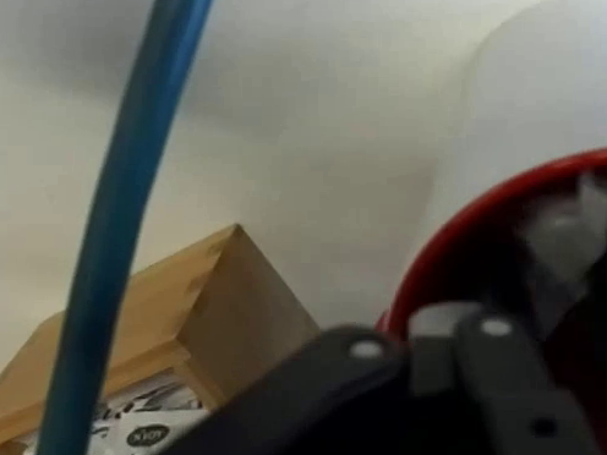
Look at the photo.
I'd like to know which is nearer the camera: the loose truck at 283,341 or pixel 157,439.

Not in this picture

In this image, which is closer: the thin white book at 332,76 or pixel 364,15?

Thin white book not visible

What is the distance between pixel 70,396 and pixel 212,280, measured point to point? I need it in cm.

Roughly 11.2 cm

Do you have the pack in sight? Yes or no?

Yes

